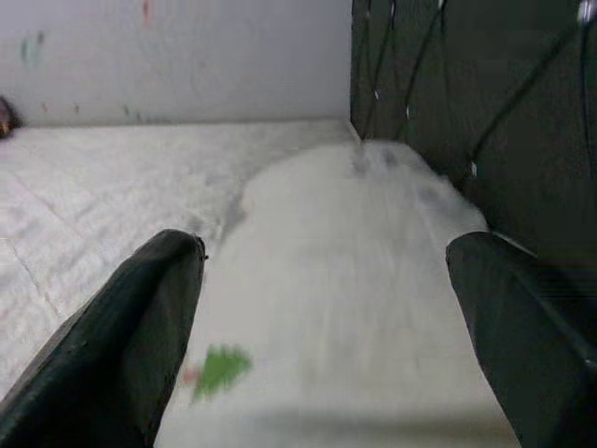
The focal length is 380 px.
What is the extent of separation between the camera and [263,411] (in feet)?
0.73

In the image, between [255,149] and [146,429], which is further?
[255,149]

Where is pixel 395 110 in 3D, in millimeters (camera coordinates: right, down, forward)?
(192, -216, 749)

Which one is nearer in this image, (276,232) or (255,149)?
(276,232)

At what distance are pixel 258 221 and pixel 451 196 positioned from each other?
0.660 feet

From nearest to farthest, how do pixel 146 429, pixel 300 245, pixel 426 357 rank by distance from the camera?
1. pixel 146 429
2. pixel 426 357
3. pixel 300 245

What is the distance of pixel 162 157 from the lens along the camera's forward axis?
1050 mm

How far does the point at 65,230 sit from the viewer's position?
700 millimetres

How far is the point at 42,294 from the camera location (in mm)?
533

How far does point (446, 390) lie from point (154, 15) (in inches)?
55.26

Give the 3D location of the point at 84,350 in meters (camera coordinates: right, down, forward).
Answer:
(-0.032, 0.020, 0.057)

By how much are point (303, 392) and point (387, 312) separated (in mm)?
74

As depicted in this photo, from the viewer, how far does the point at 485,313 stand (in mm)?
86

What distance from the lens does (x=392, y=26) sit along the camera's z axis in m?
0.75

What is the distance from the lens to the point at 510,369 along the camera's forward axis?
7.7 cm

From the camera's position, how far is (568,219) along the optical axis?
289 millimetres

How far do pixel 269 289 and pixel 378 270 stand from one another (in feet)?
0.28

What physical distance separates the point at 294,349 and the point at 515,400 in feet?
0.60

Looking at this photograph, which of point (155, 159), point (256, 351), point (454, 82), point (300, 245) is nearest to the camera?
point (256, 351)

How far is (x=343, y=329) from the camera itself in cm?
24.7

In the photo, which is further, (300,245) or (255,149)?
(255,149)

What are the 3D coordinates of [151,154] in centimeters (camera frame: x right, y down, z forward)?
(-41.7, -18.7, 107.9)

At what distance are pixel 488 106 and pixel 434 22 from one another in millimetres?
214
